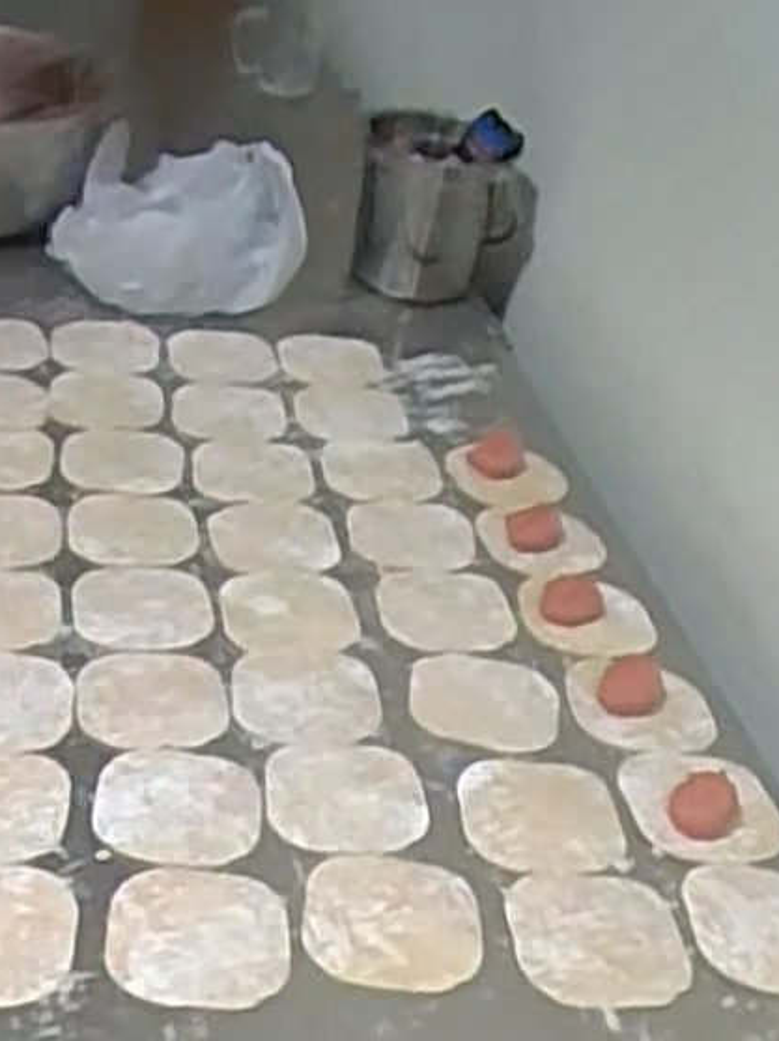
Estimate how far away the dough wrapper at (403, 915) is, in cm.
69.0
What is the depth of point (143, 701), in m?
0.804
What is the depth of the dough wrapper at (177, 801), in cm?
73.9
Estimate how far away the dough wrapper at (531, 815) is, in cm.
76.3
